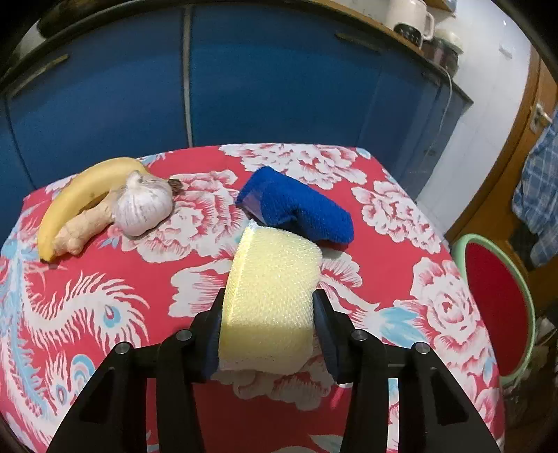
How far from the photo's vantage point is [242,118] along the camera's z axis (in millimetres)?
386

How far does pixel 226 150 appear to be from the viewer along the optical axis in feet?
0.798

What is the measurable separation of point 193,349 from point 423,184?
1359mm

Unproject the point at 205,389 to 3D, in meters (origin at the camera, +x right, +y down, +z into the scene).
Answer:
(-0.037, 0.082, 0.092)

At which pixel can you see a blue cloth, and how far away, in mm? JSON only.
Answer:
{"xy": [296, 206], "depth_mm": 127}

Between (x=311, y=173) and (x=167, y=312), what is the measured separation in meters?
0.195

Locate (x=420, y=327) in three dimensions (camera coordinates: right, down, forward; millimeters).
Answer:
(110, 67, 125)

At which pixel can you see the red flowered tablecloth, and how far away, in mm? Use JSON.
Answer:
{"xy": [104, 296], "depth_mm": 114}

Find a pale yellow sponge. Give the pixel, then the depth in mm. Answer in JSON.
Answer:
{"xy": [272, 296], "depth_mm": 105}

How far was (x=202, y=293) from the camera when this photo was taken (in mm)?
129

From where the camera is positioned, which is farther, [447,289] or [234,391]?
[447,289]

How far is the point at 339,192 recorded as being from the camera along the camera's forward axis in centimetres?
21.3

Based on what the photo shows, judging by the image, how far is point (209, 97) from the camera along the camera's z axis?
322mm

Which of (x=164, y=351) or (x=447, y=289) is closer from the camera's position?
(x=164, y=351)

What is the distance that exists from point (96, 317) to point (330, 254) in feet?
0.590

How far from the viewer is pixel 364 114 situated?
0.488 meters

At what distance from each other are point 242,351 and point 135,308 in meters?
0.079

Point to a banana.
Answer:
(80, 194)

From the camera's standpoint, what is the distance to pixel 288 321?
0.101 meters

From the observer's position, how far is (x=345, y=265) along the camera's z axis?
0.508ft

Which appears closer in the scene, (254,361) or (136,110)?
(254,361)
